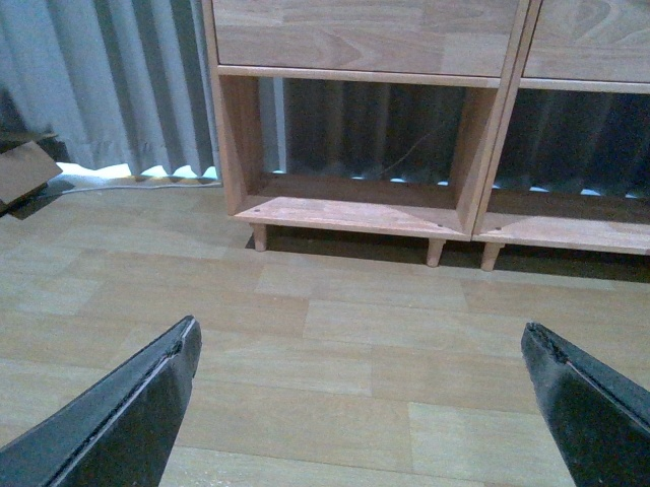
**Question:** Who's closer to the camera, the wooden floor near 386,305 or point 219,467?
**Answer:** Point 219,467 is closest.

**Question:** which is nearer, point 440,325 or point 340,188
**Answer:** Point 440,325 is the nearer one.

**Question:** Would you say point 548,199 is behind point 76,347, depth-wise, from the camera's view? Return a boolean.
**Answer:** True

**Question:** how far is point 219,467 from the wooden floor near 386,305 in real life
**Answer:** Best guess: 46.7 cm.

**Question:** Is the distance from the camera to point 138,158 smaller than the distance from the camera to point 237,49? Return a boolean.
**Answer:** False

